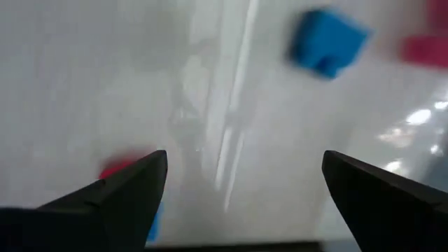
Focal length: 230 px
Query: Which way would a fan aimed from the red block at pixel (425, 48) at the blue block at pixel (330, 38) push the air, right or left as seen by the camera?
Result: Left
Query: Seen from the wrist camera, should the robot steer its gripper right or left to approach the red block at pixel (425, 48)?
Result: Right
